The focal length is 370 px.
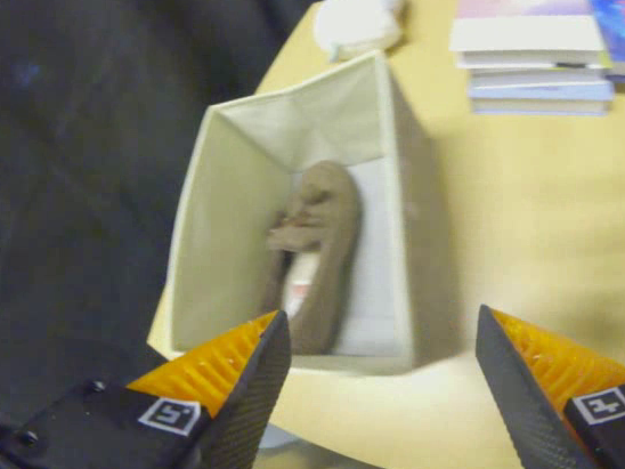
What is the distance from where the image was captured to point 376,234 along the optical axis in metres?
0.39

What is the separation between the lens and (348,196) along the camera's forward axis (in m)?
0.39

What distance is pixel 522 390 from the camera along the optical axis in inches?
3.44

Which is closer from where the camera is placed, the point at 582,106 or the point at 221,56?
the point at 582,106

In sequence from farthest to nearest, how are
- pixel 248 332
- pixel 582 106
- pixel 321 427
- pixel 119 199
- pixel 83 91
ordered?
pixel 119 199 > pixel 83 91 > pixel 321 427 > pixel 582 106 > pixel 248 332

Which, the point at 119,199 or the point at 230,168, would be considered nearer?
the point at 230,168

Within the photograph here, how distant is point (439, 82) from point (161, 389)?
1.545 feet

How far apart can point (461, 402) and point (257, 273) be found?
0.26 meters

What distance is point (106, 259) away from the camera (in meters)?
0.58

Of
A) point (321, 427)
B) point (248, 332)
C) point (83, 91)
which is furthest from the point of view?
point (83, 91)

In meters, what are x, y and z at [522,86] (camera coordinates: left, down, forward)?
(-0.221, -0.178, 0.322)

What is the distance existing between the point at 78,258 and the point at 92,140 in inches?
8.55

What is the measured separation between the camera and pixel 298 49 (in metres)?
0.59

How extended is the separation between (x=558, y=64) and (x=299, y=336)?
1.315 feet

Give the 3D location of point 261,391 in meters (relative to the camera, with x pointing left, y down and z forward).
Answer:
(0.019, 0.060, 0.114)

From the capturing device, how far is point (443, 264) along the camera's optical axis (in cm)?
31.6

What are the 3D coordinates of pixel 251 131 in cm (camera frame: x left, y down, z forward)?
(6.7, -12.0, 37.7)

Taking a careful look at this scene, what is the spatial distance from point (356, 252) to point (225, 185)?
0.514ft

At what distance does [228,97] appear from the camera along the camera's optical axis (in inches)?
28.43

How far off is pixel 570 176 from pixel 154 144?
63.0 cm

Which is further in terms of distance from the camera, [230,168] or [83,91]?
[83,91]

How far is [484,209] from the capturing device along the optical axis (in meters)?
0.35

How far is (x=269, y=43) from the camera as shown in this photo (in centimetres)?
75.2
